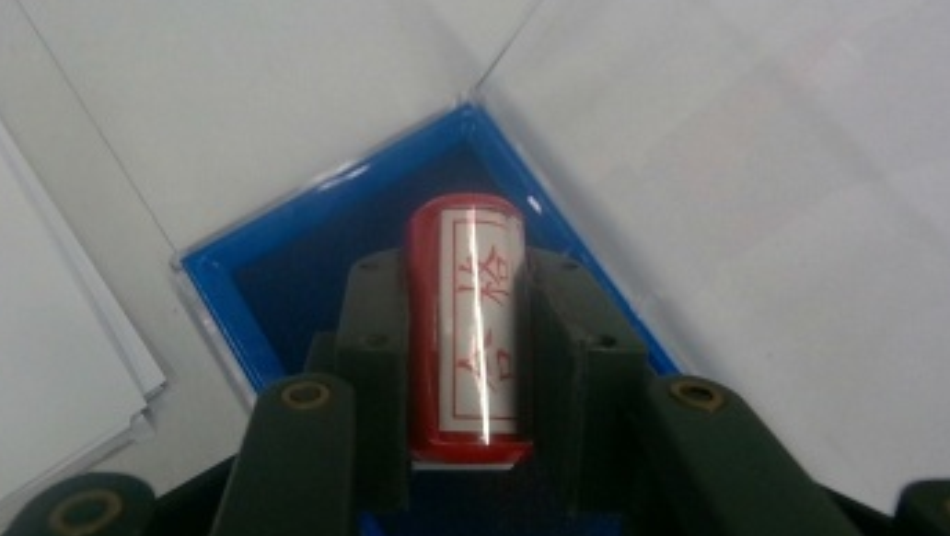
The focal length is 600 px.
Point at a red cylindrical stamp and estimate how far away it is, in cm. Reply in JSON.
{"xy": [465, 233], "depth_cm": 9.5}
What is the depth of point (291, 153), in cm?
16.2
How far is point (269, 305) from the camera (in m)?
0.13
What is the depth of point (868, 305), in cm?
16.2
